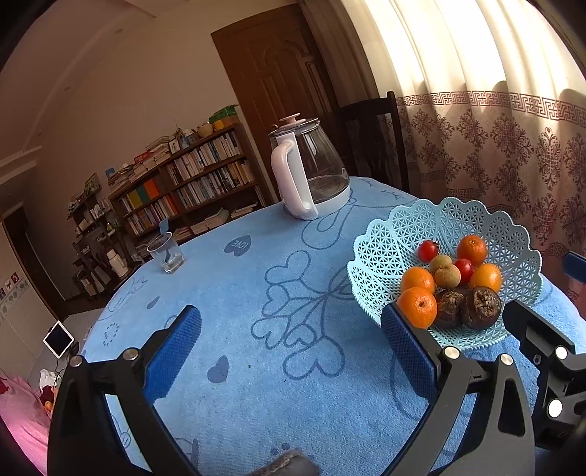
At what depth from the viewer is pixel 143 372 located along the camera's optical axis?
5.7 centimetres

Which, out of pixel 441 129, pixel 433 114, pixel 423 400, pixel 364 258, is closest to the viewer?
pixel 423 400

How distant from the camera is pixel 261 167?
195.9 cm

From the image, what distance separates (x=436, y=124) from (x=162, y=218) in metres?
2.383

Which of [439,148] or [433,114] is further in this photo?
[439,148]

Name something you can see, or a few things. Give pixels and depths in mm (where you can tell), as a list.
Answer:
- basket (513, 241)
- fruit (449, 276): 179 mm
- blue tablecloth (256, 293): 316 mm

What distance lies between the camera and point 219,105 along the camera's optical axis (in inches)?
65.33

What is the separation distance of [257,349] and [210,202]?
1.891 m

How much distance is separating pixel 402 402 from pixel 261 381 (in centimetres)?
13.7

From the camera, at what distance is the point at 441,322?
0.162 metres

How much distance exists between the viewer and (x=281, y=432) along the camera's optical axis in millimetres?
142

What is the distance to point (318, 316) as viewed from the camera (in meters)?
0.246

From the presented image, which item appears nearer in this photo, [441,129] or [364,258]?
[364,258]

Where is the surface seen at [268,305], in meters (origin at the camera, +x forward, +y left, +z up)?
(0.289, 0.030, -0.085)

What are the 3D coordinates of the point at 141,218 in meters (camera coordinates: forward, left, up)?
(2.036, 1.613, 0.247)

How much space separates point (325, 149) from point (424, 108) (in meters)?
0.795

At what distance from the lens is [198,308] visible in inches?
12.93

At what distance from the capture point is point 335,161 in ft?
1.401
